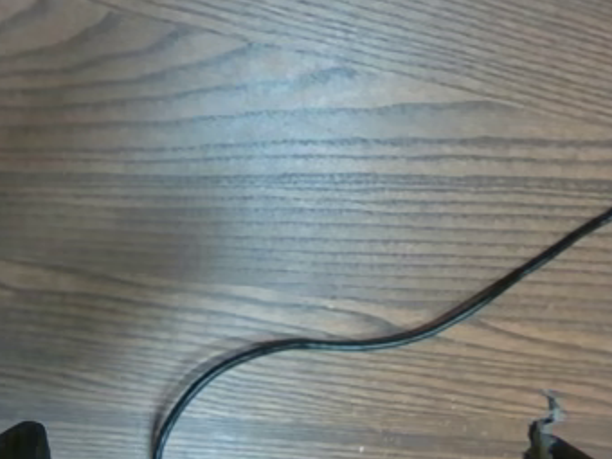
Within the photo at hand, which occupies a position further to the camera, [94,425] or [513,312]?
[513,312]

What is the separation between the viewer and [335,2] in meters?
0.29

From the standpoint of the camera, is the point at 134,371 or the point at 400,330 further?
the point at 400,330

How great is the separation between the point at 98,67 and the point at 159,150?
0.05 metres

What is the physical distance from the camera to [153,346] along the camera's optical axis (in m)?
0.29

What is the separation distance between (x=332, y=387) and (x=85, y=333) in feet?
0.44

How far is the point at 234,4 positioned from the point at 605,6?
0.20m

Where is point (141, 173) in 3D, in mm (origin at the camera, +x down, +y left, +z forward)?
(-27, 79, 279)

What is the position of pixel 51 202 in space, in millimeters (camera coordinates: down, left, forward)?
(-13, 119, 271)

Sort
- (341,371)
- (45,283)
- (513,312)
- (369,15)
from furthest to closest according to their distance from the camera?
1. (513,312)
2. (341,371)
3. (369,15)
4. (45,283)

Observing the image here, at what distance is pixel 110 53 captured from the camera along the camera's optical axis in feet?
0.88

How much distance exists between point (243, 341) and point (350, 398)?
0.07 metres

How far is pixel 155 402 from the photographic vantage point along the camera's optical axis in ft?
0.97

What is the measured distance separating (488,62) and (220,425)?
24.0 cm

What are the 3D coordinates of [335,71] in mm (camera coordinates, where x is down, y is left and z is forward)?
(-79, -14, 295)

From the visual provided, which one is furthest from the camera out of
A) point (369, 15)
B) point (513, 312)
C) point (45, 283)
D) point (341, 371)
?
point (513, 312)

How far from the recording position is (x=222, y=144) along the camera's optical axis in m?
0.29

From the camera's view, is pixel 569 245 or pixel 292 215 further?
pixel 569 245

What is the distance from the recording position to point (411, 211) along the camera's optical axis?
0.32 meters

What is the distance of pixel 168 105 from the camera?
278mm

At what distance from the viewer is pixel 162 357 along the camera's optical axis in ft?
0.96

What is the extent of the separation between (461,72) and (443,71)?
0.01 meters

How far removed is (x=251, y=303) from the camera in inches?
11.85
